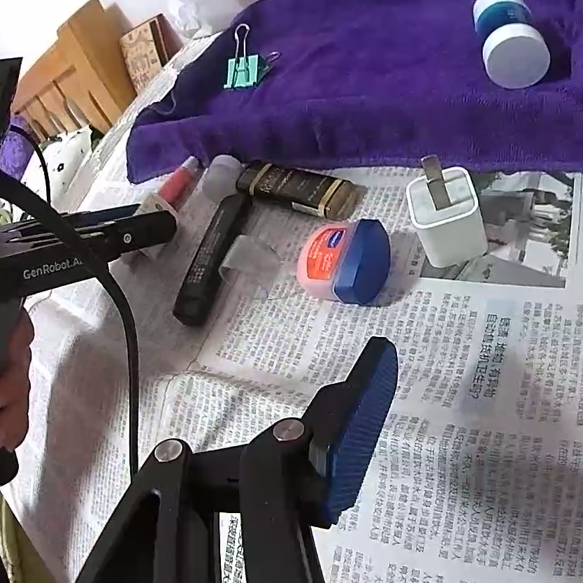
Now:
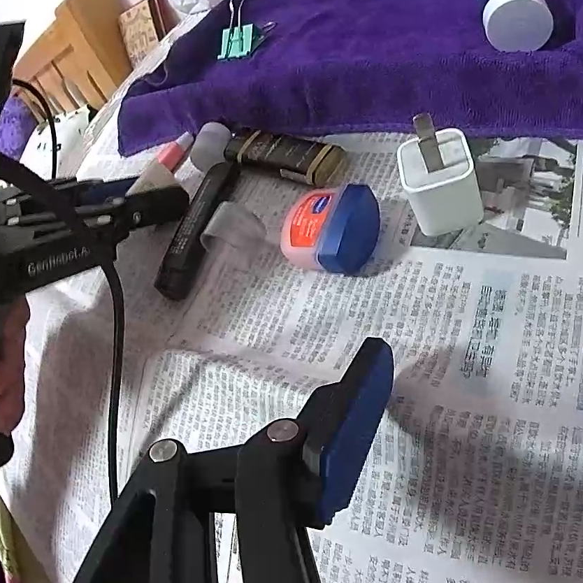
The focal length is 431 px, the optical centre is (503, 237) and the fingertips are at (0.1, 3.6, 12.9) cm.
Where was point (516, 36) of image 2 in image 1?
[515, 74]
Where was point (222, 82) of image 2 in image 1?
[232, 115]
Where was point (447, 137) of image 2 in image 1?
[452, 175]
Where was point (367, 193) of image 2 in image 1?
[377, 226]
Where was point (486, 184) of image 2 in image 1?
[489, 217]
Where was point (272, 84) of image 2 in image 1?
[281, 120]
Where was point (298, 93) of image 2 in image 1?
[308, 128]
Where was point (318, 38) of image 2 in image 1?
[322, 70]
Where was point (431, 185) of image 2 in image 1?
[439, 222]
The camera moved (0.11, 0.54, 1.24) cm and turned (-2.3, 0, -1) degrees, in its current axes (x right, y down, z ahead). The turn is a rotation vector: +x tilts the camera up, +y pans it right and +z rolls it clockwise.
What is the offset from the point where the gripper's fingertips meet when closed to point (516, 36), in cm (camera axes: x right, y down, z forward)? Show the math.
Same point in image 1: (515, 74)
Lens distortion: too large to triangulate
Depth by eye ≈ 20.9 cm
Right of the camera ≈ 0.7 cm
Down from the camera ≈ -10.5 cm
From the fingertips = (right, down, depth) - fingertips = (0.7, -10.5, 20.9) - (0.1, 3.6, 12.9) = (0.6, -14.1, 8.0) cm
Would the fingertips close on that exact spot? no
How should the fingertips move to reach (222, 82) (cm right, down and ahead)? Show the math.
Same point in image 1: (232, 115)
Lens distortion: too large to triangulate
Depth by eye ≈ 19.6 cm
Right of the camera ≈ -16.0 cm
Down from the camera ≈ -8.8 cm
From the fingertips = (right, down, depth) - fingertips = (-16.0, -8.8, 19.6) - (0.1, 3.6, 12.9) = (-16.1, -12.4, 6.7) cm
Would the fingertips close on that exact spot? no
